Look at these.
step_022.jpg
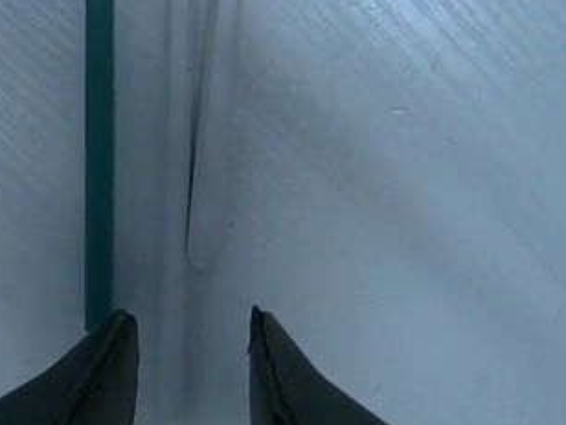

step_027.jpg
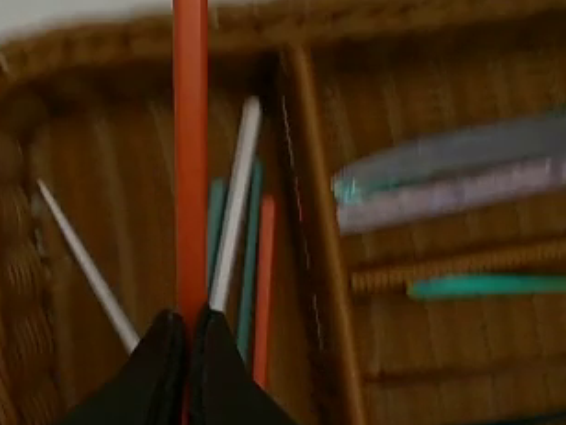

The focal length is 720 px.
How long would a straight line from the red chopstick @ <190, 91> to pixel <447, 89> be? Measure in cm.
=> 21.3 cm
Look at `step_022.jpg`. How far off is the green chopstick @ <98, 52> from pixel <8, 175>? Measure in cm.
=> 3.9 cm
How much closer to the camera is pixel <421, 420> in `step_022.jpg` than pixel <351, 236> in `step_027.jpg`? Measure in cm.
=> 10.3 cm
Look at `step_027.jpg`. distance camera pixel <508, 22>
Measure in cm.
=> 28.7 cm
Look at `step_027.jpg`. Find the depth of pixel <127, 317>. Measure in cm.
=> 29.1 cm
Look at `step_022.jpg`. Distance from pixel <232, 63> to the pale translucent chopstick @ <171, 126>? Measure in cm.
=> 2.1 cm
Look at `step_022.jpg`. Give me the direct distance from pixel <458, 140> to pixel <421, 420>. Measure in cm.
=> 8.1 cm
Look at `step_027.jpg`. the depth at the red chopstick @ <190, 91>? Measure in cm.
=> 13.4 cm
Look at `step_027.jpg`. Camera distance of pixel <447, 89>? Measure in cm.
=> 32.5 cm
